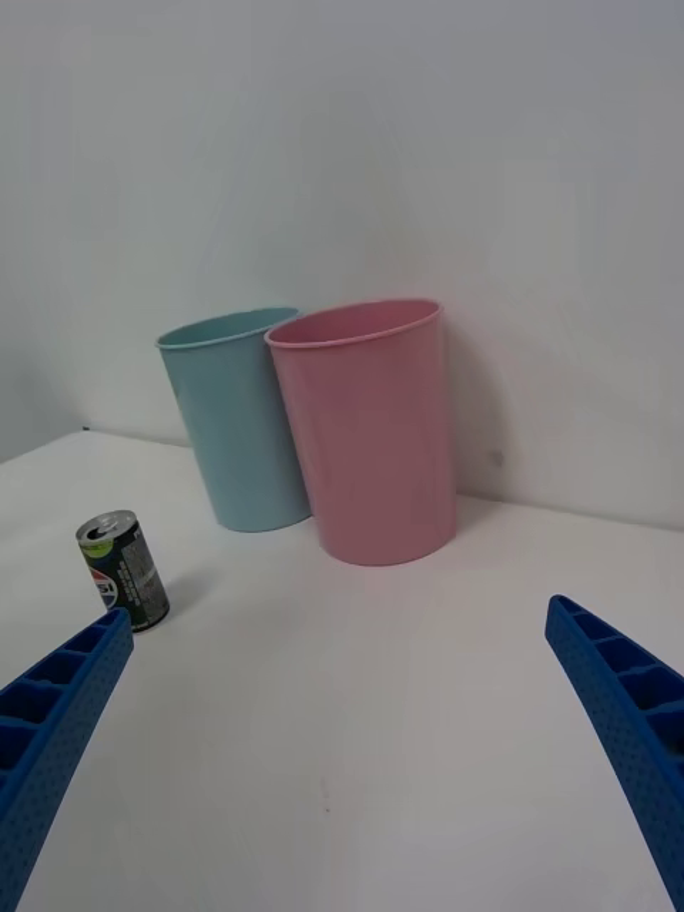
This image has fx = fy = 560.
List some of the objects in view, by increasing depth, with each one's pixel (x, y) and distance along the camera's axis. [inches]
1. pink trash bin: [364, 388], 18.1 in
2. black soda can: [114, 547], 18.5 in
3. light blue trash bin: [221, 372], 21.9 in

